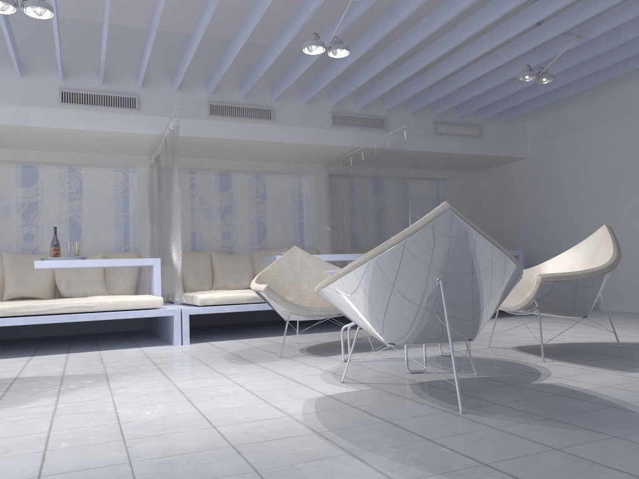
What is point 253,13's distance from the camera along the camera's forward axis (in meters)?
4.21

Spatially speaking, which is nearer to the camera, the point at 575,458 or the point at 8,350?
the point at 575,458

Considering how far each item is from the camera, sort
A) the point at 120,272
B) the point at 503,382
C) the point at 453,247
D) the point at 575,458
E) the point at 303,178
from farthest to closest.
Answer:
1. the point at 303,178
2. the point at 120,272
3. the point at 503,382
4. the point at 453,247
5. the point at 575,458

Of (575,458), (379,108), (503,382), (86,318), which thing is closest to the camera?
(575,458)

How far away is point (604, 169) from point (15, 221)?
21.7 ft

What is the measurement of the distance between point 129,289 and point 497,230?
16.7ft

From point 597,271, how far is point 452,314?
1.20 metres

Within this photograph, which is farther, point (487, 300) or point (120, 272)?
point (120, 272)

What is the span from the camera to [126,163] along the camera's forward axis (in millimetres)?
6352

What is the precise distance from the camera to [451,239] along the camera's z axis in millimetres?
2050

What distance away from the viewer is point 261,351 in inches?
153

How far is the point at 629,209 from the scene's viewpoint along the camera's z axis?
606 centimetres

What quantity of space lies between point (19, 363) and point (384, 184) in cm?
369

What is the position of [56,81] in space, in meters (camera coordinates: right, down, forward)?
(-2.47, -1.49, 5.21)

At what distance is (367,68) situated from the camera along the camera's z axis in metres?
5.48

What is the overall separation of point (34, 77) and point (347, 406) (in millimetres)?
4616

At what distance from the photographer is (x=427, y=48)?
515 cm

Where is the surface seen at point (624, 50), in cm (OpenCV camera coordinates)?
(287, -178, 522)

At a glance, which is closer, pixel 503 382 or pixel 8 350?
pixel 503 382

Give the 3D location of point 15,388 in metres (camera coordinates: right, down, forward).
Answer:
(-1.53, 0.76, 2.80)

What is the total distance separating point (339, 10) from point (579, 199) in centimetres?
365

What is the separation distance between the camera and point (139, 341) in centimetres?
495

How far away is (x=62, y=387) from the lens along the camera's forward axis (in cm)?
280
